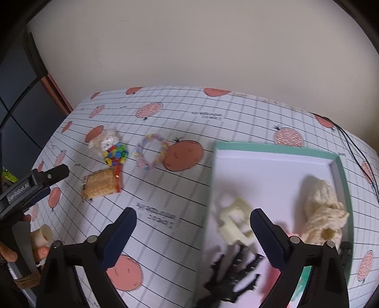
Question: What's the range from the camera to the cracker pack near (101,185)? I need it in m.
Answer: 0.216 m

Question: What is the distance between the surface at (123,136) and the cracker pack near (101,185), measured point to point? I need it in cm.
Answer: 13.5 cm

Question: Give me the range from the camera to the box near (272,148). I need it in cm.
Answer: 19.4 cm

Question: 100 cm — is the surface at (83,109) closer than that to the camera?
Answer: Yes

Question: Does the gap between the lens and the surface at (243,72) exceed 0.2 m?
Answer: Yes

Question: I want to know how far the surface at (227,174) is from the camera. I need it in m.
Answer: 0.211 m

